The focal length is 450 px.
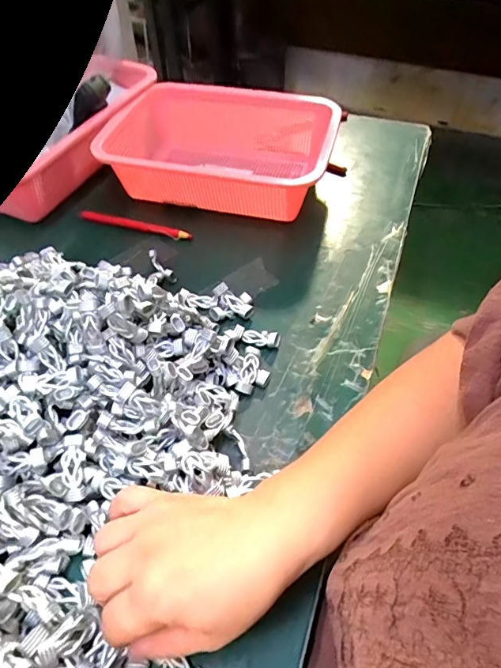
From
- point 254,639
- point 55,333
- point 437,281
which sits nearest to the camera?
point 254,639

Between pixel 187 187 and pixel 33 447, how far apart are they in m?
0.33

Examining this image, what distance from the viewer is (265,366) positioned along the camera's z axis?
1.345 feet

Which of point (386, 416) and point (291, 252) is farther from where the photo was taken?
point (291, 252)

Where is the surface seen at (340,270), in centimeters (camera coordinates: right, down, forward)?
(9.6, -6.7, 48.0)

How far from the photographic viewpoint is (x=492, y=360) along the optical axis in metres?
0.26

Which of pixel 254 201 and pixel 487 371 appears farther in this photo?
pixel 254 201

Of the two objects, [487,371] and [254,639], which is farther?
[254,639]

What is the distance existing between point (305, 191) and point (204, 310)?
0.583ft

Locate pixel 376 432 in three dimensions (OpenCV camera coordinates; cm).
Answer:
(8.0, 6.3, 28.5)

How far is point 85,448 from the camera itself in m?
0.34

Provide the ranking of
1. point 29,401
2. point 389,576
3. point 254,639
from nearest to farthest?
1. point 389,576
2. point 254,639
3. point 29,401

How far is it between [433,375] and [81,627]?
271 millimetres

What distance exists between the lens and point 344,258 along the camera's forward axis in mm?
491

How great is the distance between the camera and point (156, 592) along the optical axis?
0.728ft

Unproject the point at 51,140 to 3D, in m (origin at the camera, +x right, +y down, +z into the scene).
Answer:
(-0.226, -0.220, 0.519)

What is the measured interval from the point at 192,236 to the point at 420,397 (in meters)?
0.33

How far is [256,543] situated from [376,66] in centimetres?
198.5

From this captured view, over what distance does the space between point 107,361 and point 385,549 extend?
24.8 centimetres

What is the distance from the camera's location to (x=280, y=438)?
366 mm

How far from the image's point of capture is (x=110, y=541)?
10.29 inches

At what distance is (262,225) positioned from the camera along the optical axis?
53.2cm

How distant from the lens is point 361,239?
0.52 meters
